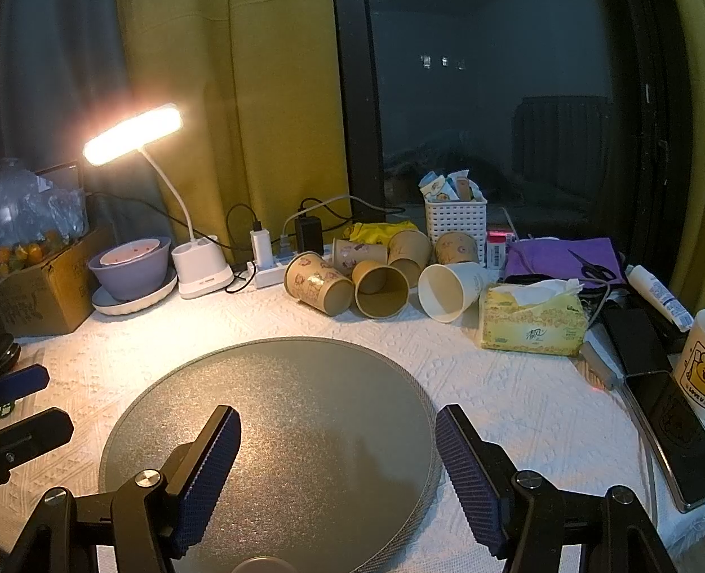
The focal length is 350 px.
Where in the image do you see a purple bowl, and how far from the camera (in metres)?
(131,270), 0.487 metres

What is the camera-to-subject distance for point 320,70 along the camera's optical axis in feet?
1.598

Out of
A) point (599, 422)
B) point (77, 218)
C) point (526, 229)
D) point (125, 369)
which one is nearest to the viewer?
point (599, 422)

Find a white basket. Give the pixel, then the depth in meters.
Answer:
[455,220], 0.535 meters

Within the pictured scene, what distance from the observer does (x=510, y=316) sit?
1.102ft

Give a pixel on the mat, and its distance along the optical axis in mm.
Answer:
[274,400], 314 mm

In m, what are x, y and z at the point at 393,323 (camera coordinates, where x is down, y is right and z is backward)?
(0.045, 0.052, -0.431)

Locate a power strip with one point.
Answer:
[274,273]

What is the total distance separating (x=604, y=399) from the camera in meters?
0.260

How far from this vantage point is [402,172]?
66.7 centimetres

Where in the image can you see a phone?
(681, 428)

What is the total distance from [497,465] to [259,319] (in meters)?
0.428

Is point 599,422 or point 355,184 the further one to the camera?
point 355,184

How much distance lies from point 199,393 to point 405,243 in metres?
0.362

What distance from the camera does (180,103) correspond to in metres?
0.459

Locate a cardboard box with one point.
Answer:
(43,293)

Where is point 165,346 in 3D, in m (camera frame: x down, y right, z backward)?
(0.077, -0.250, -0.413)

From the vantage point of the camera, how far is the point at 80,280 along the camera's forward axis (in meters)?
0.487

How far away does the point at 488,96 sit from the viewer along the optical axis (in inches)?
24.84

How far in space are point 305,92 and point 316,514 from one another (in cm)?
56.9

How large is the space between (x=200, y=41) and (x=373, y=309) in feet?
1.702

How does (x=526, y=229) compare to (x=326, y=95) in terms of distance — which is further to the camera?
(x=526, y=229)

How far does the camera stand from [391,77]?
580mm
